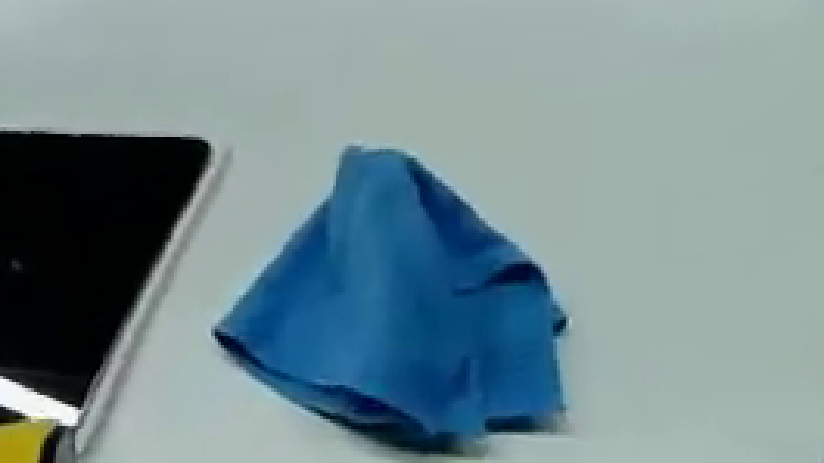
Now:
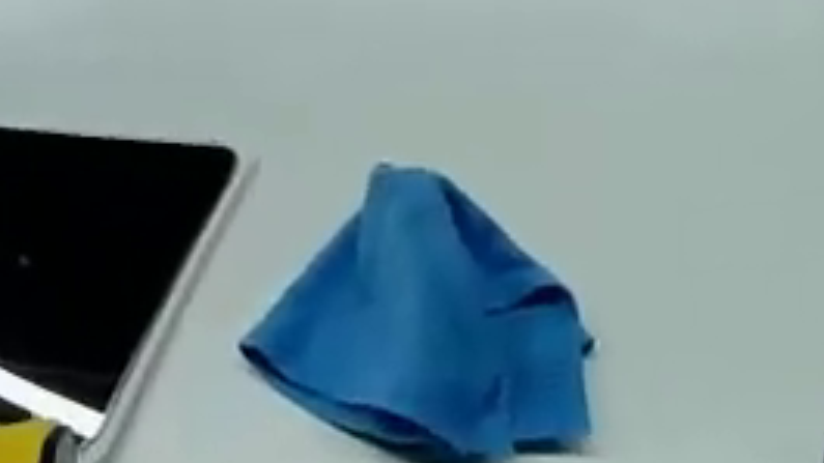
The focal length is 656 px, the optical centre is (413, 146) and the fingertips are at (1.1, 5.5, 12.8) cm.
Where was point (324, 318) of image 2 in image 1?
[296, 306]
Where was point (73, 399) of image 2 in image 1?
[64, 401]
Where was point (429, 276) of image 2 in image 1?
[396, 259]
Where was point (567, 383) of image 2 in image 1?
[539, 362]
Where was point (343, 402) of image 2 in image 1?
[315, 384]
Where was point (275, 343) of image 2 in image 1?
[248, 329]
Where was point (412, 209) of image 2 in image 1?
[380, 191]
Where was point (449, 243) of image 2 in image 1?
[416, 224]
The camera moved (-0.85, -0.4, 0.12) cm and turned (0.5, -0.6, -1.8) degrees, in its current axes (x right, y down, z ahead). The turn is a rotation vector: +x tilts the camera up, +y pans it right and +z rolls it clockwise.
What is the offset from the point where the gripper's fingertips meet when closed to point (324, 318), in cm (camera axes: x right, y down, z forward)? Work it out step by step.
Same point in image 1: (296, 306)
Lens distortion: small
Corrected for the turn = (296, 306) rotated by (-0.5, 0.6, 1.8) degrees = (298, 308)
Disparity in x = 298 - 324 = -26 px
Pixels from centre = 298 - 413 = -115 px
Depth = (focal length × move right - pixels from centre × move ahead) / disparity = (656 × (-0.85) - (-115) × 0.12) / (-26) = (-557.6 - (-13.8)) / (-26) = -543.8 / (-26) = 20.9 cm
Right of the camera ≈ -2.9 cm
Down from the camera ≈ 5.7 cm
From the fingertips = (right, down, depth) - fingertips = (-2.9, 5.7, 20.9) - (1.1, 5.5, 12.8) = (-4.0, 0.2, 8.1) cm
If I closed now, would that point be between the fingertips? no
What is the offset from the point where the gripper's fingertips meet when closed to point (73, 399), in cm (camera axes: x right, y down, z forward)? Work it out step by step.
Same point in image 1: (64, 401)
Lens distortion: too large to triangulate
Depth ≈ 19.5 cm
Right of the camera ≈ -11.9 cm
Down from the camera ≈ 8.9 cm
From the fingertips = (right, down, depth) - fingertips = (-11.9, 8.9, 19.5) - (1.1, 5.5, 12.8) = (-13.0, 3.4, 6.7) cm
If I closed now, would that point be between the fingertips? no
